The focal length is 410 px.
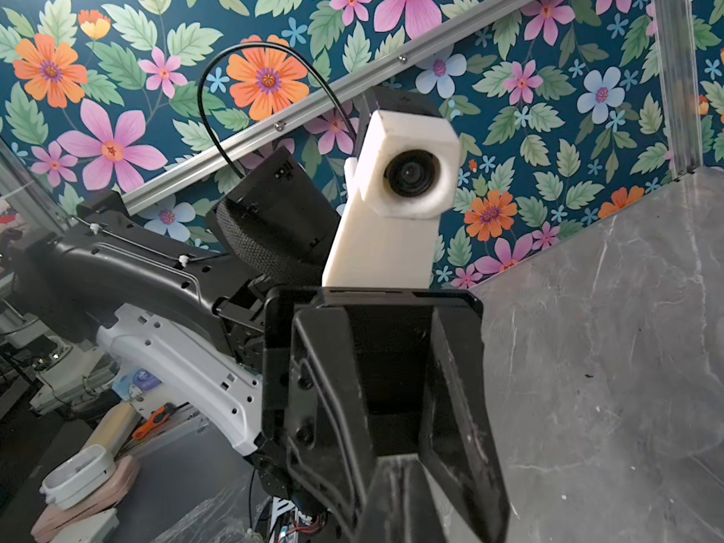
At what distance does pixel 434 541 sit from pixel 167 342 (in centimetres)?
43.0

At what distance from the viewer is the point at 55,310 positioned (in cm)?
40.0

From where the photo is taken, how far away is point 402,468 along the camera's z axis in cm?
9.0

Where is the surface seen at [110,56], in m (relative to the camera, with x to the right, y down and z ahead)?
(-0.352, -0.287, 0.599)

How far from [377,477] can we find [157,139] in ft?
2.25

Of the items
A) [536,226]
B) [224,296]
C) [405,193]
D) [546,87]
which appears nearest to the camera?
[405,193]

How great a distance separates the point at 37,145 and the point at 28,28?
0.492ft

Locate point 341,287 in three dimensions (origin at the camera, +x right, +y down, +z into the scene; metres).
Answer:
(-0.007, 0.006, 0.186)

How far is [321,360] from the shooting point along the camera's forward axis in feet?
0.47

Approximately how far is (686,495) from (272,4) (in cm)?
73.1

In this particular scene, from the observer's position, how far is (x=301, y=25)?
23.55 inches

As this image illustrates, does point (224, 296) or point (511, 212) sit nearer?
point (224, 296)

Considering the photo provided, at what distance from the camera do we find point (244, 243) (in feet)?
0.80

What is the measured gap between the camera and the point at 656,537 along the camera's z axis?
0.35 m

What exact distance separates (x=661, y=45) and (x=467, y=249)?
467 millimetres

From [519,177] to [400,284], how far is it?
2.068 feet

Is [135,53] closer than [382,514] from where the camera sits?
No

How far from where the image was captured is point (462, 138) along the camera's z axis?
27.23 inches

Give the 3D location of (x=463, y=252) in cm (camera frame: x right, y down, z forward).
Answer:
(20.4, -3.7, 78.6)

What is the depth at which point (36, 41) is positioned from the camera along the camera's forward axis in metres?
0.58

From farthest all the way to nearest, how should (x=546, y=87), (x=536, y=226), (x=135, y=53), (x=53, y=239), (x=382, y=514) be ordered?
(x=536, y=226) → (x=546, y=87) → (x=135, y=53) → (x=53, y=239) → (x=382, y=514)

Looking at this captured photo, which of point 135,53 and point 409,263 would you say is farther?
point 135,53

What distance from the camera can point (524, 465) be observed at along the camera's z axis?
45.3cm
